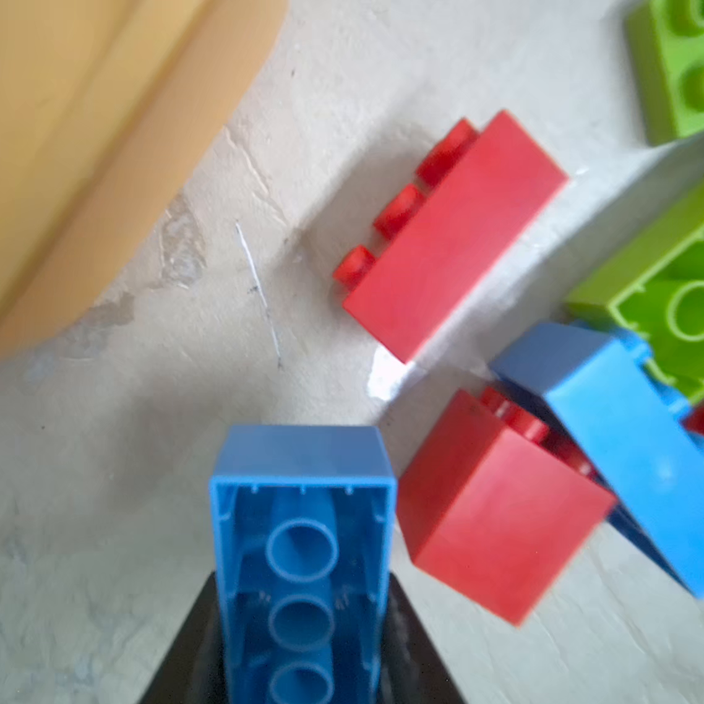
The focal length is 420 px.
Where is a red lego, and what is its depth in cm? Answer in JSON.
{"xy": [453, 223], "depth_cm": 8.6}
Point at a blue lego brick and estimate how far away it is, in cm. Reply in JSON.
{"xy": [573, 372], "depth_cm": 9.1}
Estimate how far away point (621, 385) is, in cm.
9.0
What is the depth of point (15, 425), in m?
0.129
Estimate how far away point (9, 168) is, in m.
0.111
